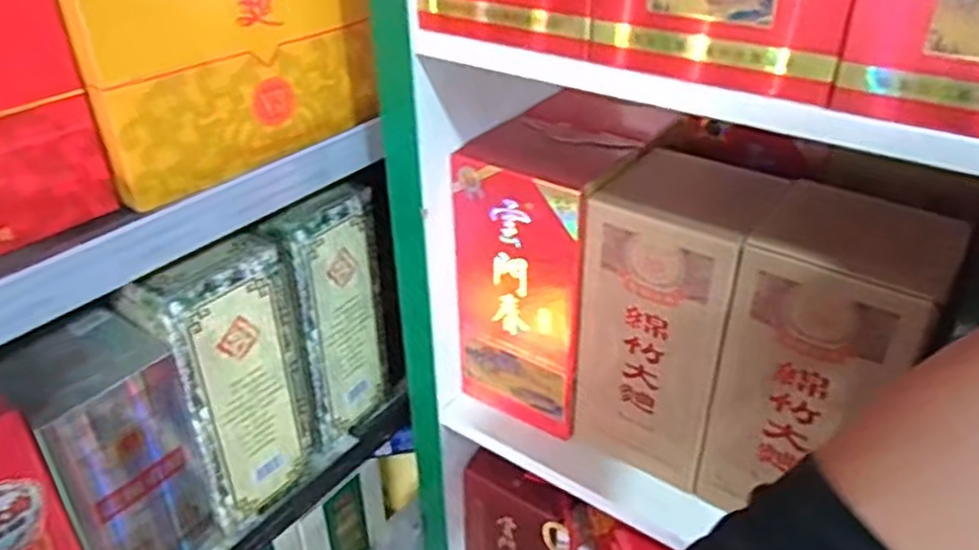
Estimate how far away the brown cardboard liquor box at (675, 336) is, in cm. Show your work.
Edge pixels: (708, 159), (615, 457)
Physical size ~ 28.4 cm
Size in the image = sqrt((708 - 615)**2 + (457 - 159)**2) = 312 px
Focal length ~ 740 px
Distance = focal length * physical size / size in the image = 740 * 28.4 / 312 = 67.4 cm
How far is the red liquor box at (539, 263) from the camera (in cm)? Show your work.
Edge pixels: (583, 92), (473, 397)
Physical size ~ 31.8 cm
Size in the image = sqrt((583 - 473)**2 + (397 - 92)**2) = 324 px
Distance = focal length * physical size / size in the image = 740 * 31.8 / 324 = 72.6 cm
